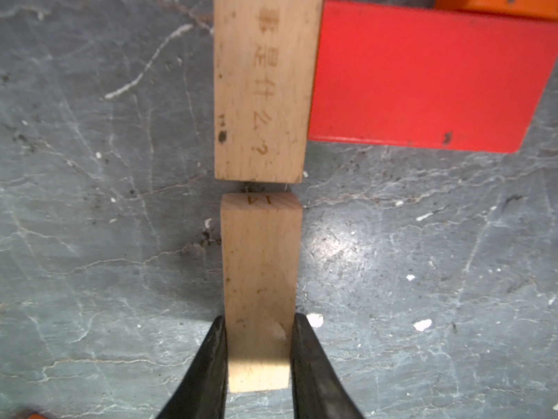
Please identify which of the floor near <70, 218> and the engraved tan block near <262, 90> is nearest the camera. the engraved tan block
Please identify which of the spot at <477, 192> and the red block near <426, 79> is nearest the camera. the red block near <426, 79>
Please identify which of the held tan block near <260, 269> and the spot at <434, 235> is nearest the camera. the held tan block near <260, 269>
